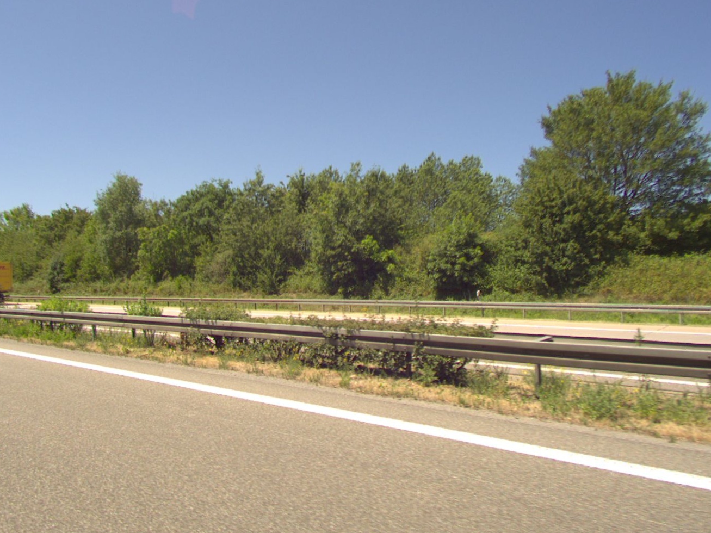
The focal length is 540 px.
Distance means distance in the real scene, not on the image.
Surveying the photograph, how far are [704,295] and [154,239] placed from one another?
43908 mm

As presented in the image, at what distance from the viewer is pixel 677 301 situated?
26.8 meters

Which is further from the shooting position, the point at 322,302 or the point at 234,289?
the point at 234,289

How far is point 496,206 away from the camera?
4177cm

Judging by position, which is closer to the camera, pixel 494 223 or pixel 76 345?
pixel 76 345

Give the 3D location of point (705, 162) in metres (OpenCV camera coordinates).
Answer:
(19.43, -5.66, 32.87)

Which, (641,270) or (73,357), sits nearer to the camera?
(73,357)

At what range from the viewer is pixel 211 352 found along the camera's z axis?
1187 cm

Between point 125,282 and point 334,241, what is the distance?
1137 inches

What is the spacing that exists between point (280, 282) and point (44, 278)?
36.0 m

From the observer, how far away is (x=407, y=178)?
4352cm

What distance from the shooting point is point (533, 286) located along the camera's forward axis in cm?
3042

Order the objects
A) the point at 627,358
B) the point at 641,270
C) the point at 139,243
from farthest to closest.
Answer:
the point at 139,243
the point at 641,270
the point at 627,358

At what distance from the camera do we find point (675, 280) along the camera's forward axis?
90.6 ft

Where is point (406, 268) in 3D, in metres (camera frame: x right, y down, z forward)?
(3.18, 0.14, 35.66)

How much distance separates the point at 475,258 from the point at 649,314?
938 cm

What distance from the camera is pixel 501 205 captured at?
42.9m

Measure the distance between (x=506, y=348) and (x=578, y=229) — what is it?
2409 cm

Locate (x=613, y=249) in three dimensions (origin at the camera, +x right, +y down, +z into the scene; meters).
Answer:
(13.62, -0.84, 30.66)

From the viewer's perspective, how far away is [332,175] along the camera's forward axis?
4955 cm

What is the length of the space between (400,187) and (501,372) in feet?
116

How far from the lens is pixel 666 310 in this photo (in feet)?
74.7

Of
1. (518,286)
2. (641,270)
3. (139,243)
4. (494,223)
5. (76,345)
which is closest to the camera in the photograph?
(76,345)
